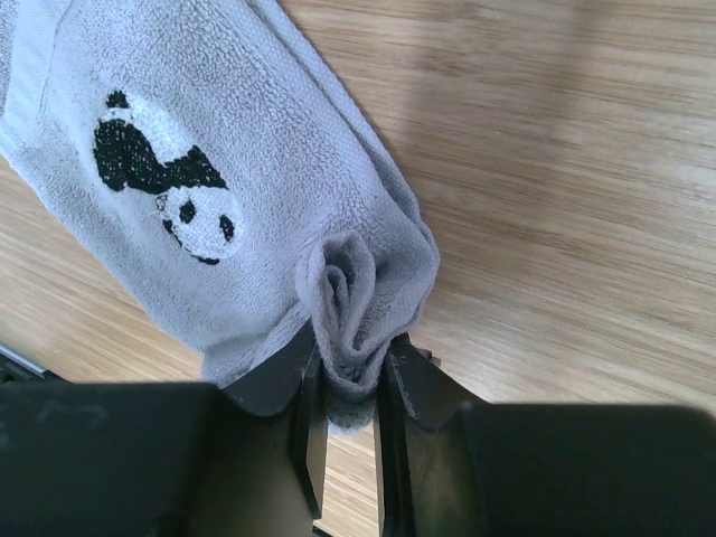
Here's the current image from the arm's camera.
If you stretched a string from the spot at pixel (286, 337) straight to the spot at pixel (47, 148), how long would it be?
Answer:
Approx. 124 millimetres.
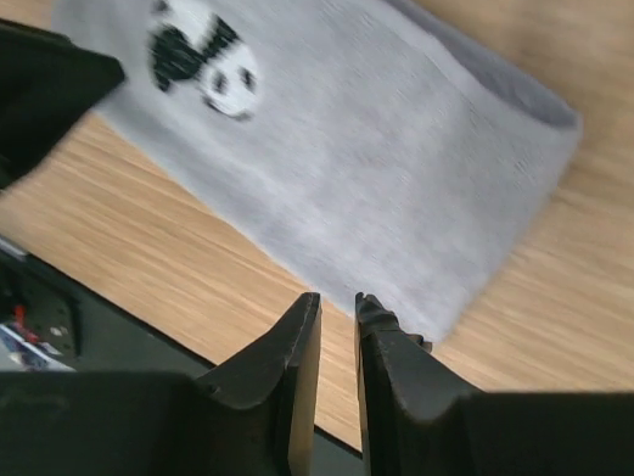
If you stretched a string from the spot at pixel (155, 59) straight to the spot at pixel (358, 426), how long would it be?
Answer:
Approx. 238 millimetres.
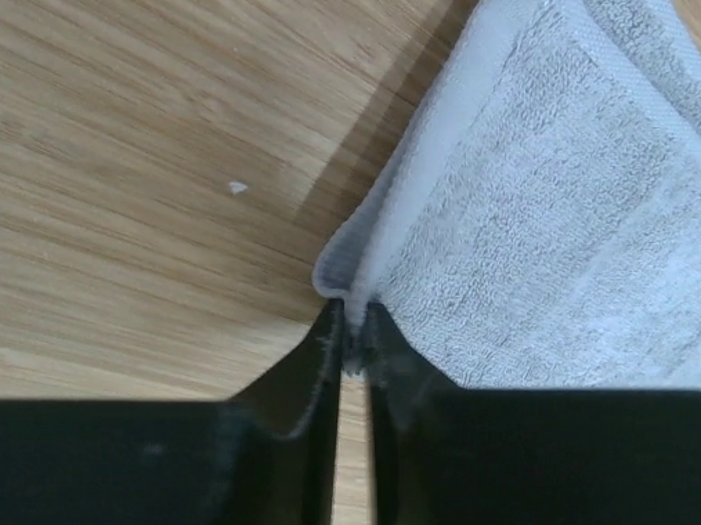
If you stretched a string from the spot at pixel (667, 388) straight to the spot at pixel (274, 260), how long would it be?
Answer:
Approx. 176 millimetres.
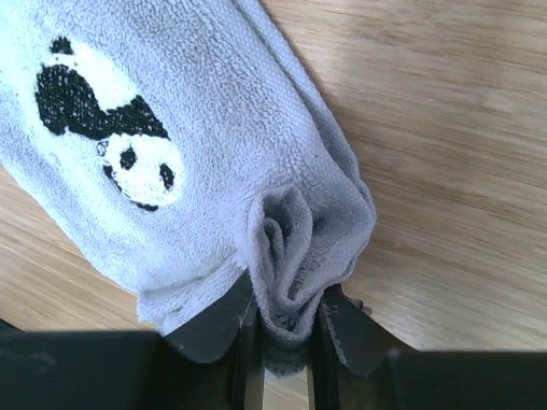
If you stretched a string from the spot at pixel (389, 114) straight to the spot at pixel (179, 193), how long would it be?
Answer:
Approx. 78 millimetres.
